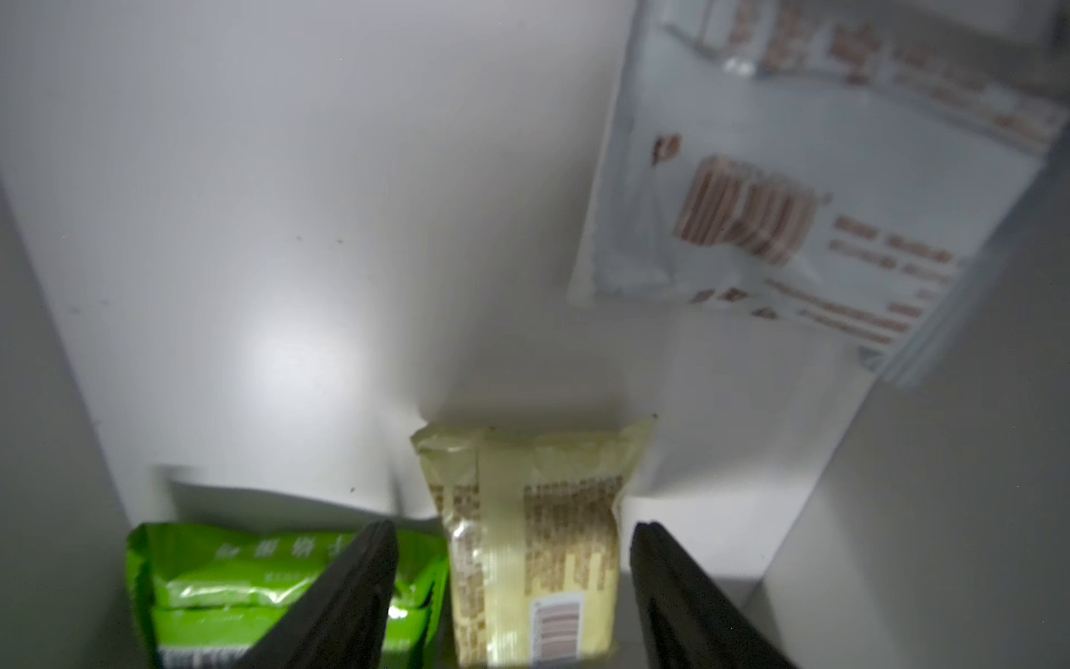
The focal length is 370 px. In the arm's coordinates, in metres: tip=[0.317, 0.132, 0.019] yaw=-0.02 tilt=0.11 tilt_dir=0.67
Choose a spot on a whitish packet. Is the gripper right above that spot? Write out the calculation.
Whitish packet: at (781, 203)
Going straight down, the gripper lands at: (521, 541)
Gap right in the image: about 0.040 m
Gap up in the image: about 0.078 m
Image right, in the arm's axes = (cos(yaw), sin(yaw)) = (cos(-0.02), sin(-0.02)) = (1.000, -0.020)
Image up, in the arm's axes = (-sin(yaw), cos(yaw)) = (0.020, 1.000)
Move = gap right * image right + gap up * image up = 0.040 * (1.000, -0.020) + 0.078 * (0.020, 1.000) = (0.042, 0.077) m
Target = tip + move = (0.317, 0.132) + (0.042, 0.077) = (0.359, 0.209) m
Length of the move = sqrt(0.042^2 + 0.077^2) = 0.088 m
Lined up (within 0.02 m)? 0.088 >= 0.02, so no
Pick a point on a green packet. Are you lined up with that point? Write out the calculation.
Green packet: at (232, 574)
Going straight down, the gripper lands at: (521, 541)
Gap right in the image: about -0.068 m
Gap up in the image: about 0.000 m
Image right, in the arm's axes = (cos(yaw), sin(yaw)) = (cos(-0.02), sin(-0.02)) = (1.000, -0.020)
Image up, in the arm's axes = (-sin(yaw), cos(yaw)) = (0.020, 1.000)
Move = gap right * image right + gap up * image up = -0.068 * (1.000, -0.020) + 0.000 * (0.020, 1.000) = (-0.068, 0.001) m
Target = tip + move = (0.317, 0.132) + (-0.068, 0.001) = (0.249, 0.133) m
Length of the move = sqrt((-0.068)^2 + 0.001^2) = 0.068 m
Lined up (within 0.02 m)? 0.068 >= 0.02, so no
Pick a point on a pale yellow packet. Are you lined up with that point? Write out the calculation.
Pale yellow packet: at (539, 462)
Going straight down, the gripper lands at: (521, 541)
Gap right in the image: about 0.003 m
Gap up in the image: about 0.027 m
Image right, in the arm's axes = (cos(yaw), sin(yaw)) = (cos(-0.02), sin(-0.02)) = (1.000, -0.020)
Image up, in the arm's axes = (-sin(yaw), cos(yaw)) = (0.020, 1.000)
Move = gap right * image right + gap up * image up = 0.003 * (1.000, -0.020) + 0.027 * (0.020, 1.000) = (0.004, 0.027) m
Target = tip + move = (0.317, 0.132) + (0.004, 0.027) = (0.321, 0.159) m
Length of the move = sqrt(0.004^2 + 0.027^2) = 0.027 m
Lined up (within 0.02 m)? 0.027 >= 0.02, so no
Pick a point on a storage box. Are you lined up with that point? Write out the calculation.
Storage box: at (288, 233)
Going straight down, the gripper lands at: (521, 541)
Gap right in the image: about -0.043 m
Gap up in the image: about 0.072 m
Image right, in the arm's axes = (cos(yaw), sin(yaw)) = (cos(-0.02), sin(-0.02)) = (1.000, -0.020)
Image up, in the arm's axes = (-sin(yaw), cos(yaw)) = (0.020, 1.000)
Move = gap right * image right + gap up * image up = -0.043 * (1.000, -0.020) + 0.072 * (0.020, 1.000) = (-0.042, 0.073) m
Target = tip + move = (0.317, 0.132) + (-0.042, 0.073) = (0.275, 0.205) m
Length of the move = sqrt((-0.042)^2 + 0.073^2) = 0.084 m
Lined up (within 0.02 m)? 0.084 >= 0.02, so no
